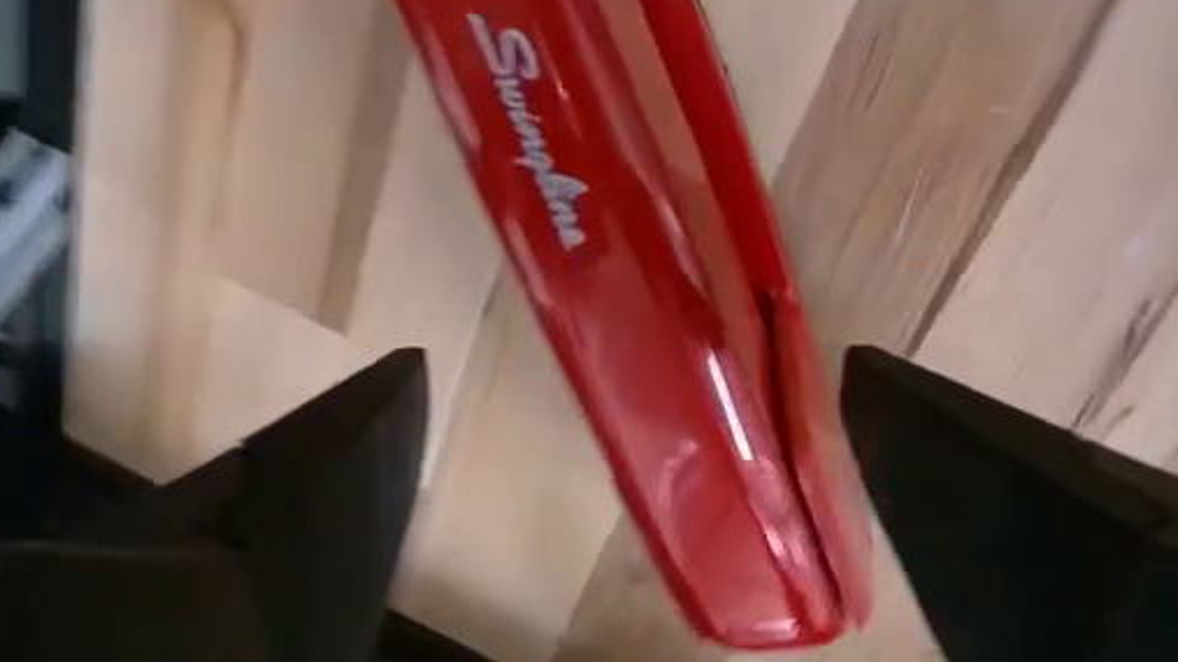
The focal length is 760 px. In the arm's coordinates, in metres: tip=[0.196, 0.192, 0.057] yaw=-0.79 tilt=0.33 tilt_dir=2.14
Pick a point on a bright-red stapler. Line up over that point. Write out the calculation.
Bright-red stapler: at (609, 226)
Spot straight below the gripper: (658, 364)
Offset right in the picture ≈ -0.007 m
Offset up in the picture ≈ 0.021 m
Picture right, in the arm's axes = (cos(yaw), sin(yaw)) = (cos(-0.79), sin(-0.79)) = (0.704, -0.710)
Picture up, in the arm's axes = (-sin(yaw), cos(yaw)) = (0.710, 0.704)
Move = offset right × picture right + offset up × picture up = -0.007 × (0.704, -0.710) + 0.021 × (0.710, 0.704) = (0.010, 0.020) m
New position = tip + move = (0.196, 0.192) + (0.010, 0.020) = (0.206, 0.212) m
Distance to move = √(0.010² + 0.020²) = 0.022 m
Already lined up (within 0.02 m)? 0.022 ≥ 0.02, so no
